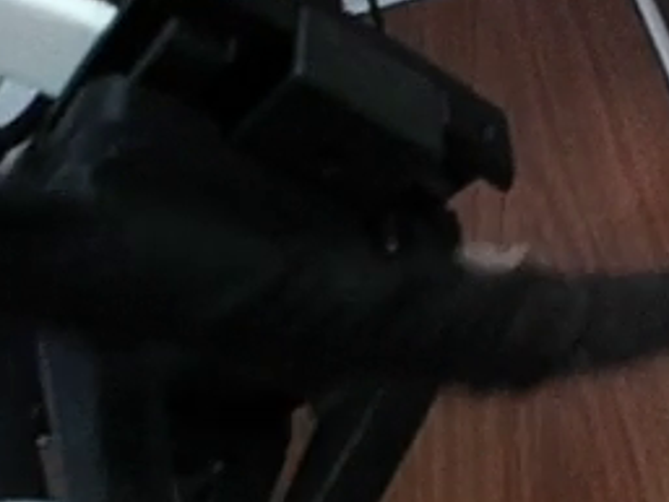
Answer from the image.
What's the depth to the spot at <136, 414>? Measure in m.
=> ~0.102 m
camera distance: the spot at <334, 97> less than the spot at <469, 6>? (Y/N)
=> Y
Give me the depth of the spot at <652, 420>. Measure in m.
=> ~0.336 m
